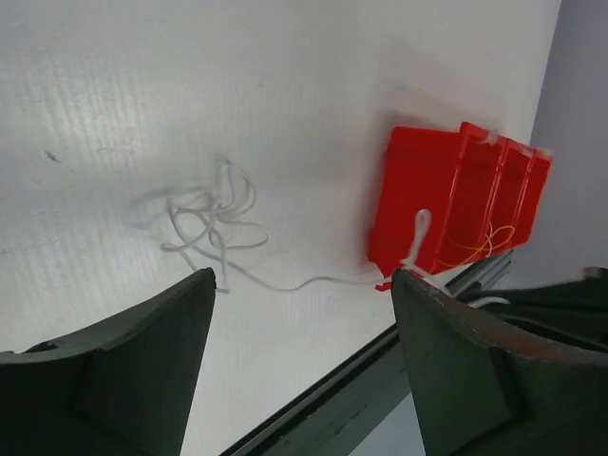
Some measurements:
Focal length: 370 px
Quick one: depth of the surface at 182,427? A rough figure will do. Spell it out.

eleven centimetres

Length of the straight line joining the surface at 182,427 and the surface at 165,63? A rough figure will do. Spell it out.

eighteen centimetres

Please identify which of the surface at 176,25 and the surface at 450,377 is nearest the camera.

the surface at 450,377

